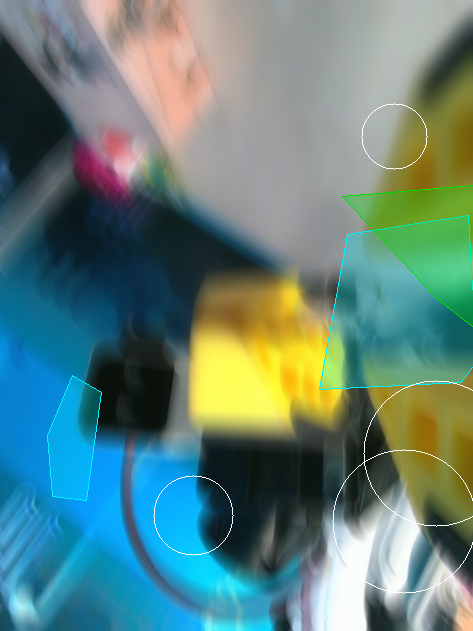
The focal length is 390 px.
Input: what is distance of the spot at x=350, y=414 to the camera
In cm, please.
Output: That's 14.0 cm.
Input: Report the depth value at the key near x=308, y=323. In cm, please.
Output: Its depth is about 10.0 cm.
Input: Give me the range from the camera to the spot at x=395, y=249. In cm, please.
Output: Maybe 8.1 cm.
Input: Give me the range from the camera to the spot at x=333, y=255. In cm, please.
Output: The depth is 57.4 cm.
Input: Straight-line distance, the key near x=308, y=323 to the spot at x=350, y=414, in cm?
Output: Roughly 5.7 cm in a straight line.
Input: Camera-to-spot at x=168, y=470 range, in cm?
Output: About 71.2 cm from the camera.
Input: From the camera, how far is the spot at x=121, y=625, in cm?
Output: 65.8 cm, roughly.
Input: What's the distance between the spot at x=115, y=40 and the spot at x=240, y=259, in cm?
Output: Approximately 51.9 cm.
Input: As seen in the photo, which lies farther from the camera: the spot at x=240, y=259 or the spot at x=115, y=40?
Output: I think the spot at x=240, y=259.
